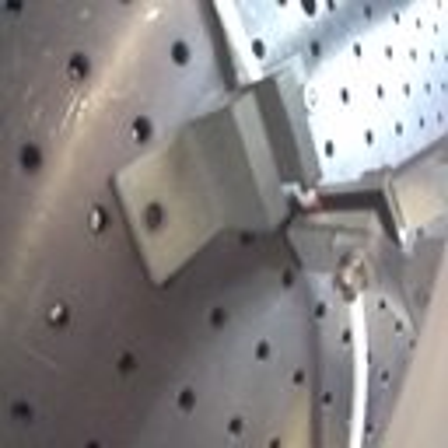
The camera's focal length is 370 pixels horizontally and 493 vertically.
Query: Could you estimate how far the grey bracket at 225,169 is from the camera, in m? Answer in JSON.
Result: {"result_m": 0.107}
